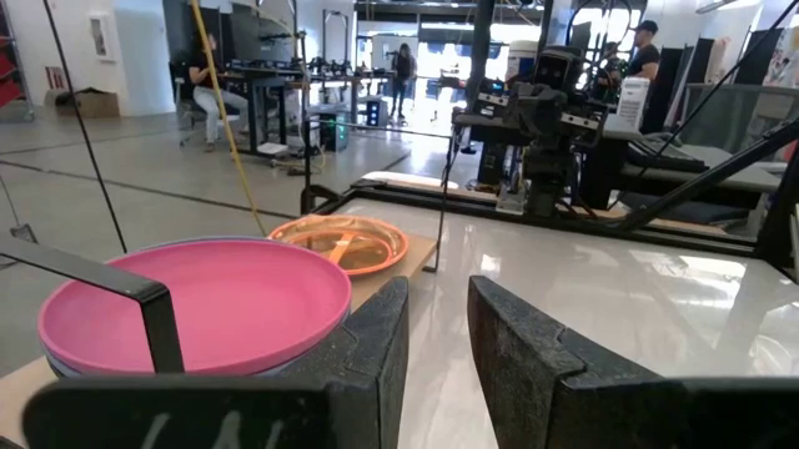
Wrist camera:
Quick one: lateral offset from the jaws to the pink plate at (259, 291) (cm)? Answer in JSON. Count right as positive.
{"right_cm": -13.5}
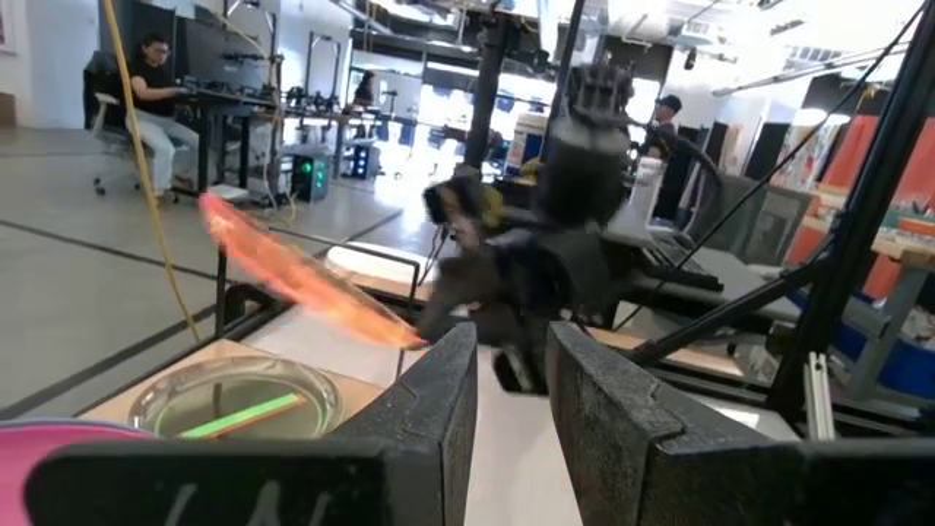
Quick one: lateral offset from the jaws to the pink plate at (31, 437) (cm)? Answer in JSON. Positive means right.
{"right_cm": -26.7}
